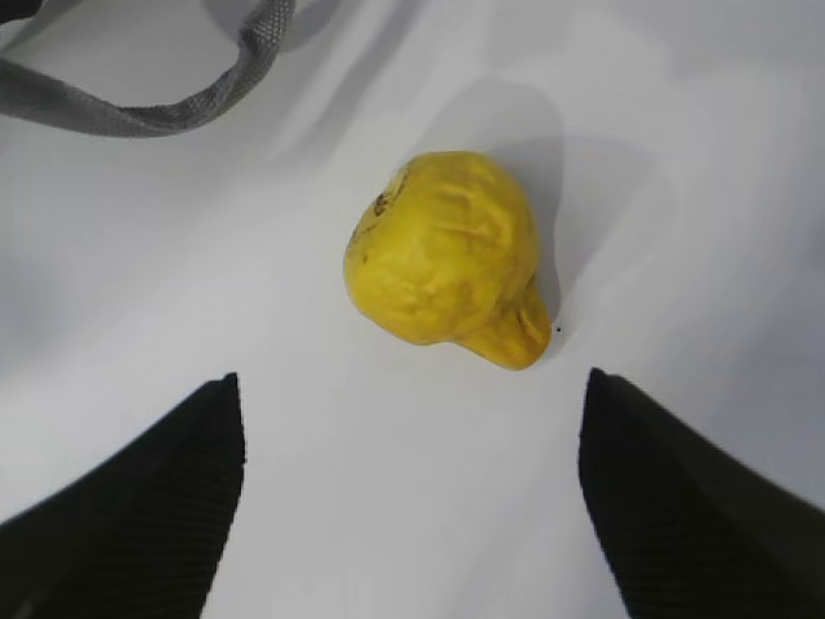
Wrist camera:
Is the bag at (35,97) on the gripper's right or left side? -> left
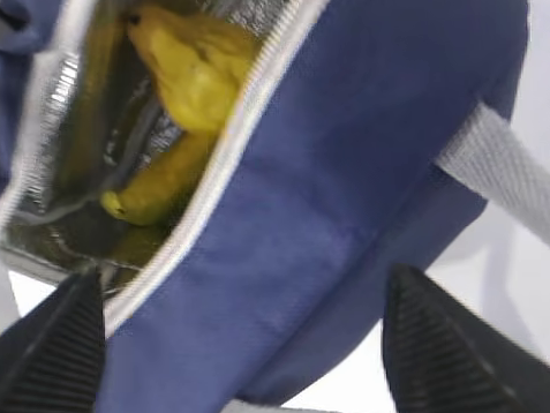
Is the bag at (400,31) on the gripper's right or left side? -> right
